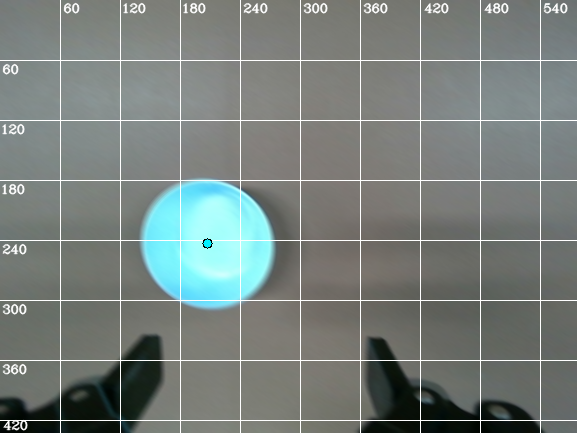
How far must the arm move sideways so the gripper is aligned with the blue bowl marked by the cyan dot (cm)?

left: 7.2 cm

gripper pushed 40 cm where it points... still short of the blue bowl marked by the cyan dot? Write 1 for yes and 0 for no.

0

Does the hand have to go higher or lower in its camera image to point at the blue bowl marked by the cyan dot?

up

